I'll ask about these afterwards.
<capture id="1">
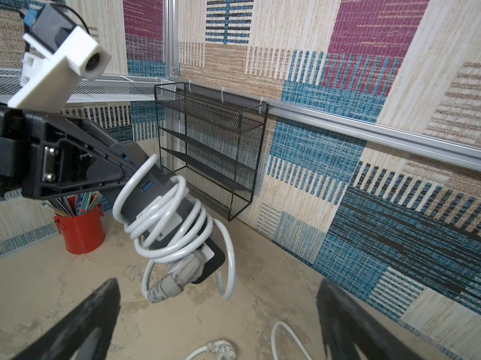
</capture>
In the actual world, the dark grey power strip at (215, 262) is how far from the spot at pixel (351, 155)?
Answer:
about 42.3 centimeters
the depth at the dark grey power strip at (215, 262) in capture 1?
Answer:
about 20.8 centimeters
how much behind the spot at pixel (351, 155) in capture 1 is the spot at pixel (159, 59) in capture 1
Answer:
about 17.5 centimeters
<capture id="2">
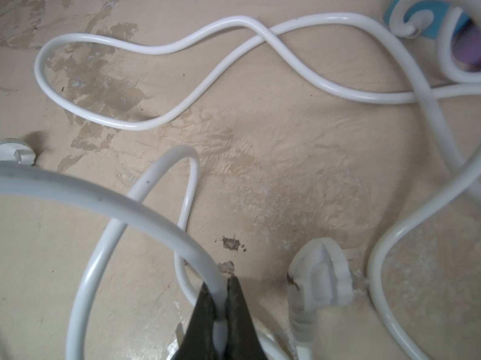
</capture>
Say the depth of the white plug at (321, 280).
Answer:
about 11.9 centimeters
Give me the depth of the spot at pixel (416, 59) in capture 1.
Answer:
about 39.0 centimeters
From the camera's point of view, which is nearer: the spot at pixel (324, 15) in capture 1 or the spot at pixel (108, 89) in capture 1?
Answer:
the spot at pixel (324, 15) in capture 1
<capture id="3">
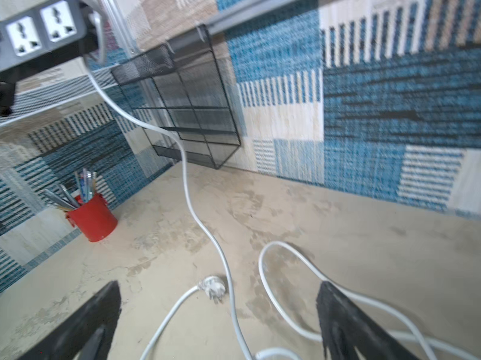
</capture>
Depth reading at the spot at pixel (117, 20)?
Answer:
about 64.2 centimeters
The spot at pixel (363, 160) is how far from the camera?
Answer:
about 45.4 centimeters
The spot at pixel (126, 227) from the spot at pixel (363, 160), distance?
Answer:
about 64.0 centimeters
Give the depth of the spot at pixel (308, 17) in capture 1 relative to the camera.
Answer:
about 44.9 centimeters
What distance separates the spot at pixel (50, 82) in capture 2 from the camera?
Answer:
about 21.9 centimeters
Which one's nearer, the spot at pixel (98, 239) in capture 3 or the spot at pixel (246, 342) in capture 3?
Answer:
the spot at pixel (246, 342) in capture 3
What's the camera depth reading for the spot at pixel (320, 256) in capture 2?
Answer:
about 12.3 centimeters
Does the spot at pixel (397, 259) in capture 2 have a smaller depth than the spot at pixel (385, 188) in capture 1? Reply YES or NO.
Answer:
YES
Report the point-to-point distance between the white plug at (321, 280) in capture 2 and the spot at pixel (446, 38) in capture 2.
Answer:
about 16.0 centimeters
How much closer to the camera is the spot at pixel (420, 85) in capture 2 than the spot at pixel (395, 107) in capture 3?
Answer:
22.4 centimeters
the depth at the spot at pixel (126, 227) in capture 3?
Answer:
about 58.3 centimeters
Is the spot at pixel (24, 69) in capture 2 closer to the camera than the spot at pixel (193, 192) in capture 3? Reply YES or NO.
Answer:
YES
